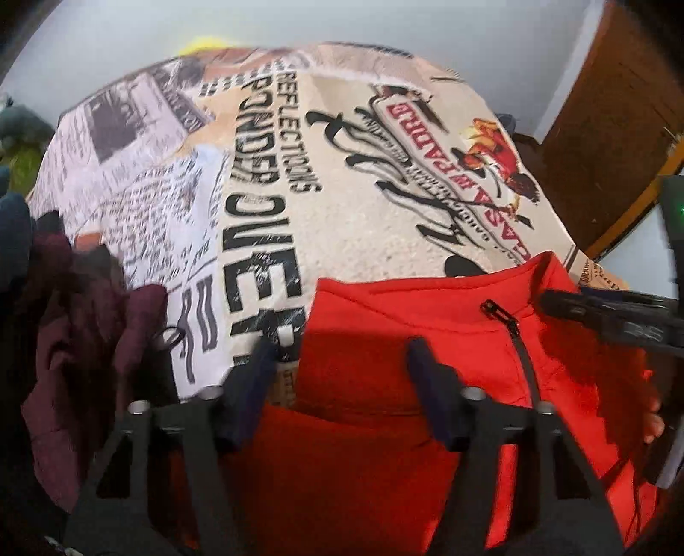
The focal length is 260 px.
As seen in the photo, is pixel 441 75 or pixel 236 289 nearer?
pixel 236 289

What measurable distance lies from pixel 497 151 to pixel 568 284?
24.5 cm

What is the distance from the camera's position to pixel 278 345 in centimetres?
11.1

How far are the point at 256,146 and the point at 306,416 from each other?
0.709ft

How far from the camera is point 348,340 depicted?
11.4 cm

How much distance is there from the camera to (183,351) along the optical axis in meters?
0.117

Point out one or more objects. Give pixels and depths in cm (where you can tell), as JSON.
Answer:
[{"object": "printed blanket", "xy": [342, 170], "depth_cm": 20.6}, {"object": "brown door", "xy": [607, 128]}, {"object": "zipper", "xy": [517, 342], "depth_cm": 12.8}]

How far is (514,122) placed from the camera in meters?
0.967

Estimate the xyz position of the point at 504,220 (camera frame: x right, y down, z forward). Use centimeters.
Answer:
(17.1, -5.8, 23.6)

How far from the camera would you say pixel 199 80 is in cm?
22.9

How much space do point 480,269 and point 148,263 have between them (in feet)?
0.766

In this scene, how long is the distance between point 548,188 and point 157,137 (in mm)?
1763

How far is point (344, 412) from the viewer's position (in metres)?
0.102

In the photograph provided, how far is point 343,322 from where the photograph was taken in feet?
0.386

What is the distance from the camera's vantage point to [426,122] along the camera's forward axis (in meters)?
0.273

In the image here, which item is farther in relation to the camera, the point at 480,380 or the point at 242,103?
the point at 242,103

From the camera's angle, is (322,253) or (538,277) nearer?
(322,253)

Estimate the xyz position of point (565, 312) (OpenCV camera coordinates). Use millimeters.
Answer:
(149, 25, 128)
